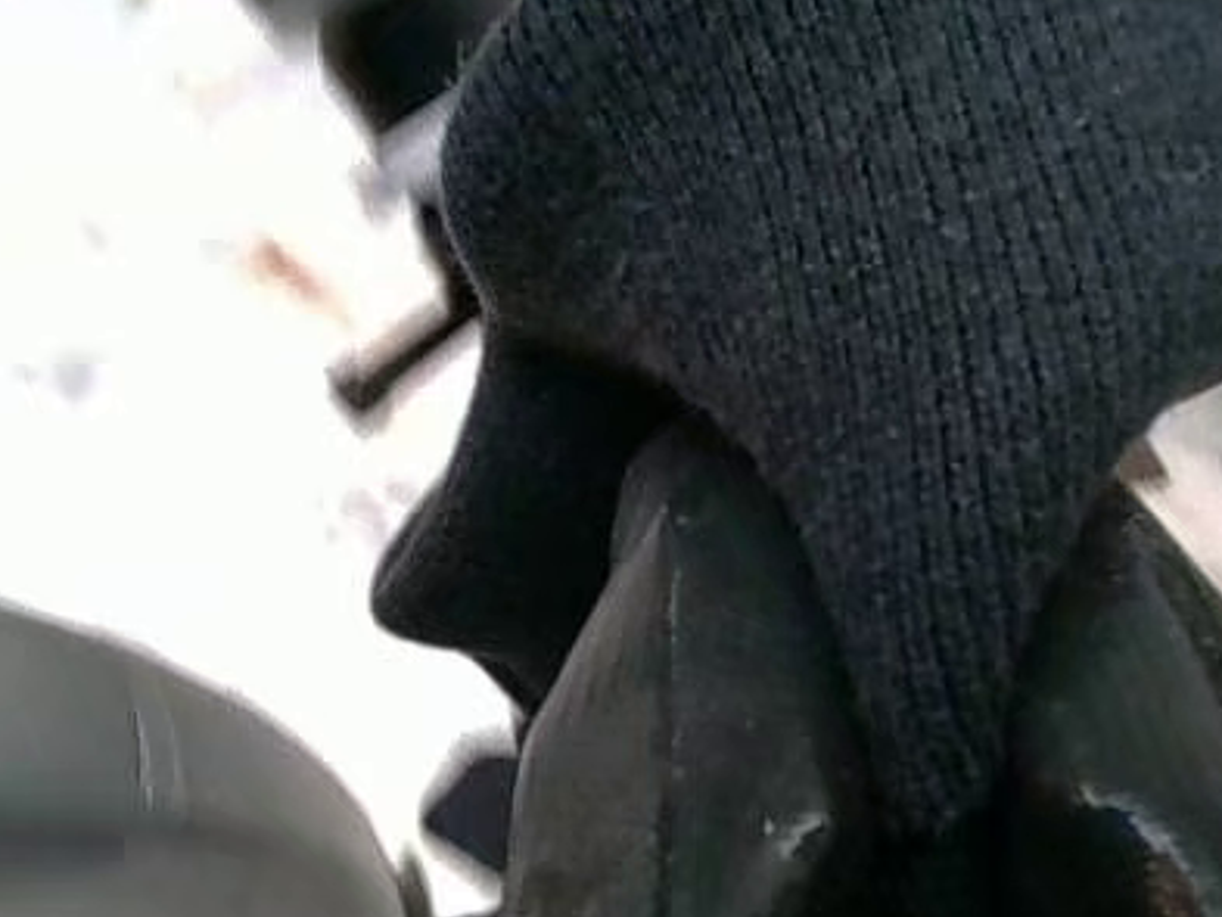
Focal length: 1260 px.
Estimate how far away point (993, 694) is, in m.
0.061
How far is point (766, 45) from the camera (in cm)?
6.6
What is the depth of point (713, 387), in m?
0.069
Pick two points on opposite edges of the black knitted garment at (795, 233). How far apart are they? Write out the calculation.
Physical size ≈ 4.6 cm
Edges: (458, 115), (1215, 381)
Apparent size = √((1215 − 458)² + (381 − 115)²) = 802 px
